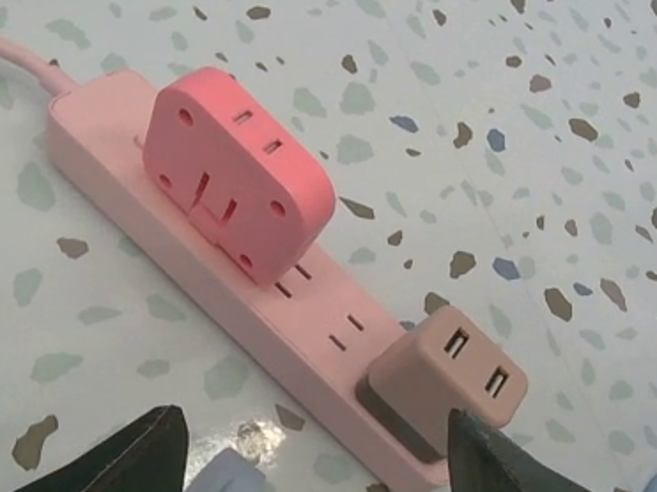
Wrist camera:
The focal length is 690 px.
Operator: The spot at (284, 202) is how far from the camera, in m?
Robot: 0.21 m
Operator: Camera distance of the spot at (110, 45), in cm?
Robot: 32 cm
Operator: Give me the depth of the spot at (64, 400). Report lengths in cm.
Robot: 24 cm
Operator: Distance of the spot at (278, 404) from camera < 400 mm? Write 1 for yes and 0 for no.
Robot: 1
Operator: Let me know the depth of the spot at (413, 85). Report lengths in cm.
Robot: 38 cm
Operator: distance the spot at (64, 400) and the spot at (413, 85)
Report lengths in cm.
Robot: 24 cm
